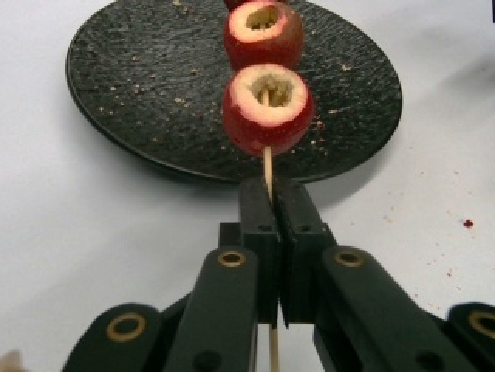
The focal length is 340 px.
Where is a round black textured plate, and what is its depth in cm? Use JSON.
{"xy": [150, 73], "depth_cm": 21.0}
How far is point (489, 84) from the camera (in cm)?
27.2
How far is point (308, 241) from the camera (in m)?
0.075
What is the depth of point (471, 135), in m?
0.229
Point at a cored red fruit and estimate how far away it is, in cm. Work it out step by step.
Location: (271, 124)
Edge pixels: (223, 110), (313, 110)
Span in the image = 313 - 223 = 90 px
True span ~ 2.5 cm
Depth = focal length * true span / span in the image = 340 * 2.5 / 90 = 9.4 cm
